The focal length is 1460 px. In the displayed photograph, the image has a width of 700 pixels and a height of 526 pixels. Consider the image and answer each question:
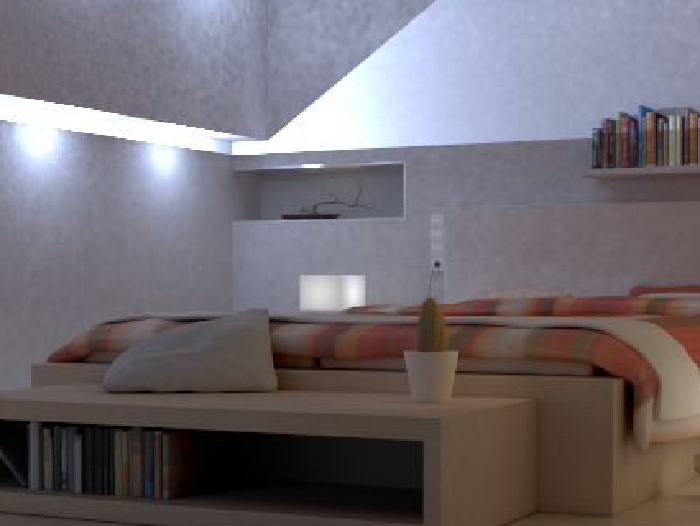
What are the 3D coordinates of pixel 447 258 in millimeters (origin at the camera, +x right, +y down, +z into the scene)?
(482, -19, 7183)

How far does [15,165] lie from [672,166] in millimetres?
2893

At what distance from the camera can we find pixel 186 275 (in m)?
7.47

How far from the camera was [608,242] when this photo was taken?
268 inches

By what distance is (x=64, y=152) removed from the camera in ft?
21.7

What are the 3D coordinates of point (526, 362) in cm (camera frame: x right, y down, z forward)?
(49, 28, 402)

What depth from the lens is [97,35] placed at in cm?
648

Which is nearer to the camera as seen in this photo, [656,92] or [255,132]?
[656,92]

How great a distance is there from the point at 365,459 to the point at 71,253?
9.88 ft

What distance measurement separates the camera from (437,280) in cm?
732

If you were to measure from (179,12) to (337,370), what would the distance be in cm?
327

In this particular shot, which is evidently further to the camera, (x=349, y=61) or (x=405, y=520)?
(x=349, y=61)

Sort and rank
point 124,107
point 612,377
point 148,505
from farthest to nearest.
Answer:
1. point 124,107
2. point 612,377
3. point 148,505

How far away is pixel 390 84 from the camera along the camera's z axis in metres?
7.45

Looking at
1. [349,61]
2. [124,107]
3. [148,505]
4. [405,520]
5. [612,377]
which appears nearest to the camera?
[405,520]

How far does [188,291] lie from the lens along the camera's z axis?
24.6ft

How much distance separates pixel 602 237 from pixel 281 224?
1.80m

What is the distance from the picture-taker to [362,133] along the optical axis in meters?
7.53

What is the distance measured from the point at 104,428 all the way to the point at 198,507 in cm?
41

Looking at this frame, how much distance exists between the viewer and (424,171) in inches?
290

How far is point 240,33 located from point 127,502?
13.9 ft

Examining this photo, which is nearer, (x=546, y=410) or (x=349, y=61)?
(x=546, y=410)

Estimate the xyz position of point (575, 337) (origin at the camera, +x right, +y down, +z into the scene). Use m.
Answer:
(0.62, 0.20, 3.96)
